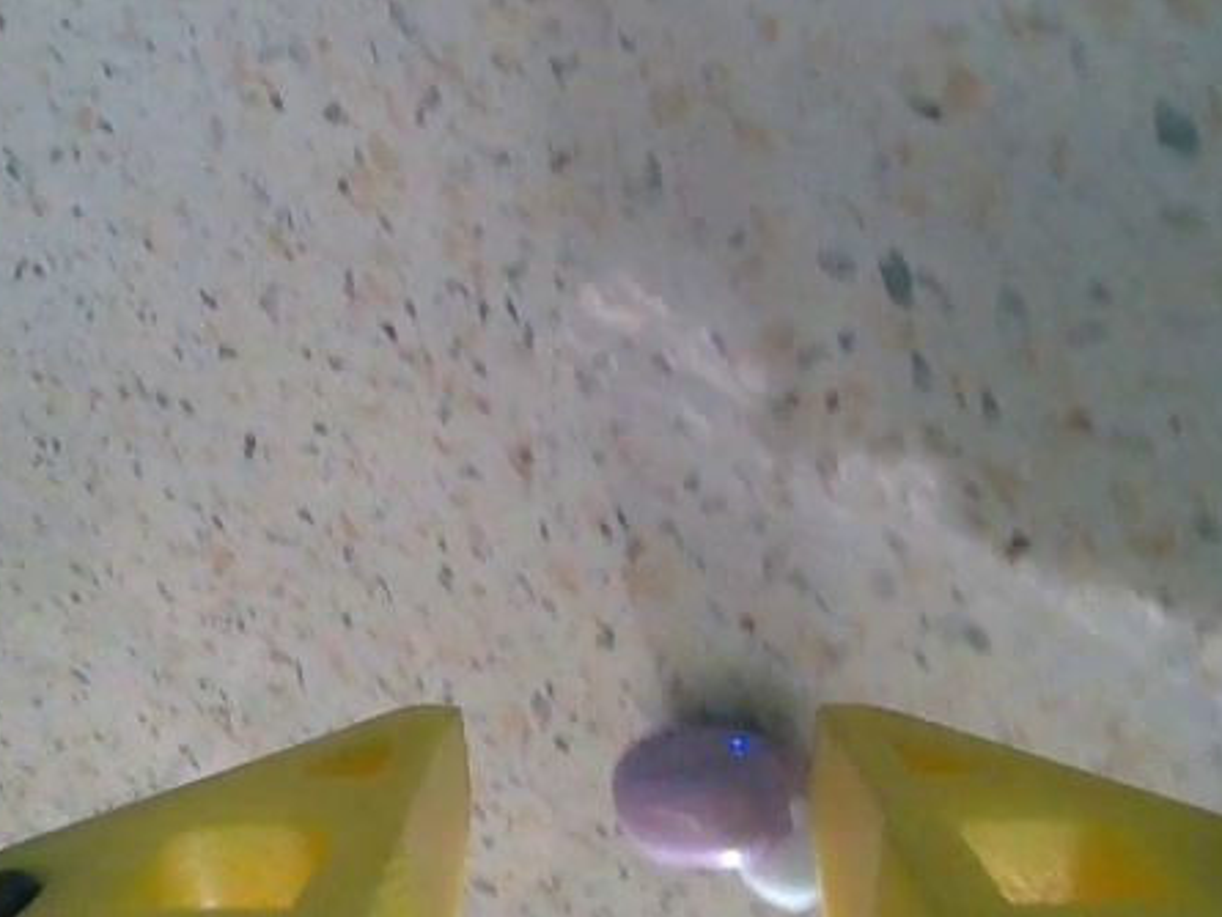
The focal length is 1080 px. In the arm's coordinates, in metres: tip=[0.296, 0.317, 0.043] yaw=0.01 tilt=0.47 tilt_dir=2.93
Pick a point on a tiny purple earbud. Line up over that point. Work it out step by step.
Tiny purple earbud: pixel (701, 789)
Spot straight below the gripper: (765, 576)
Gap right in the image ≈ -0.003 m
Gap up in the image ≈ -0.024 m
Image right, in the arm's axes = (cos(yaw), sin(yaw)) = (cos(0.01), sin(0.01)) = (1.000, 0.010)
Image up, in the arm's axes = (-sin(yaw), cos(yaw)) = (-0.010, 1.000)
Move = gap right × image right + gap up × image up = -0.003 × (1.000, 0.010) + (-0.024) × (-0.010, 1.000) = (-0.003, -0.024) m
Target = tip + move = (0.296, 0.317) + (-0.003, -0.024) = (0.293, 0.293) m
Distance to move = √((-0.003)² + (-0.024)²) = 0.024 m
Lined up before moving (within 0.02 m)? 0.024 ≥ 0.02, so no
